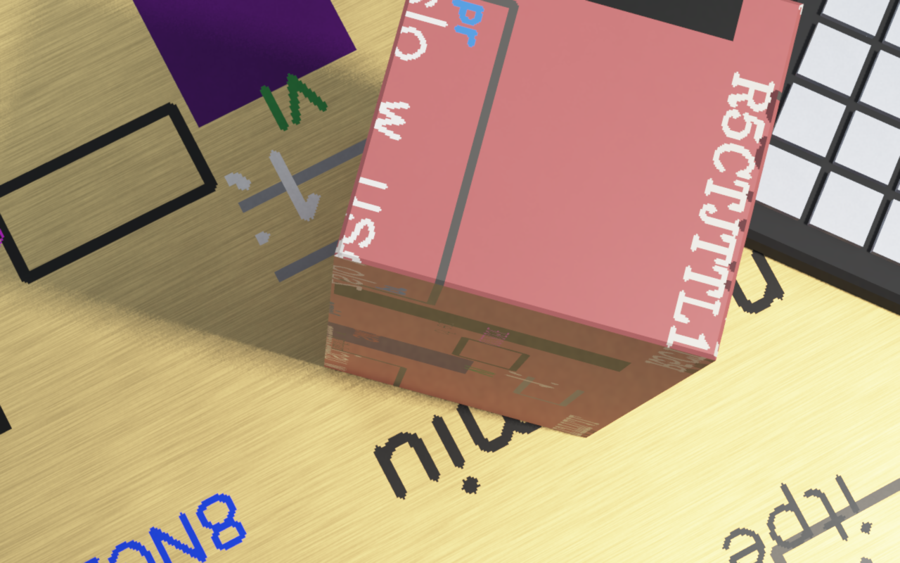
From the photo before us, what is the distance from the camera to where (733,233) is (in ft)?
1.323

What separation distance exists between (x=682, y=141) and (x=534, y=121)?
0.029m

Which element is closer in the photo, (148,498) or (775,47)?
(775,47)

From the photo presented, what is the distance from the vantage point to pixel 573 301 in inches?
15.72

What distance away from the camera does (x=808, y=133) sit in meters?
0.584

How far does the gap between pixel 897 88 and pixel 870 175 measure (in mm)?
26

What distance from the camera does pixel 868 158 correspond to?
584 mm

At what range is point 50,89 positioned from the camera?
0.588m

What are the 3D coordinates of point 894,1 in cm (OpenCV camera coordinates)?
(12.5, -7.9, 59.5)

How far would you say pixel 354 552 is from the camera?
57.5 cm

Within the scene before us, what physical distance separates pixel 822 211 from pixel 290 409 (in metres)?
0.156

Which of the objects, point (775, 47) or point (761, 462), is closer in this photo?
point (775, 47)

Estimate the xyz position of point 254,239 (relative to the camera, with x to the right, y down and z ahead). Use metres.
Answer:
(-0.054, -0.012, 0.586)

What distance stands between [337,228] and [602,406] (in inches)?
4.50

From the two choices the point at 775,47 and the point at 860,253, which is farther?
the point at 860,253

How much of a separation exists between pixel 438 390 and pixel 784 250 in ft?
0.342

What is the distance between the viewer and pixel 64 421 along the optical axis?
22.62 inches

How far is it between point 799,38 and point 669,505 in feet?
0.445

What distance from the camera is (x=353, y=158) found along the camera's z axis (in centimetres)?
59.1

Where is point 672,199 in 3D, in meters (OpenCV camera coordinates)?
(0.043, -0.016, 0.404)

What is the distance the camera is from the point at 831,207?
1.907 ft
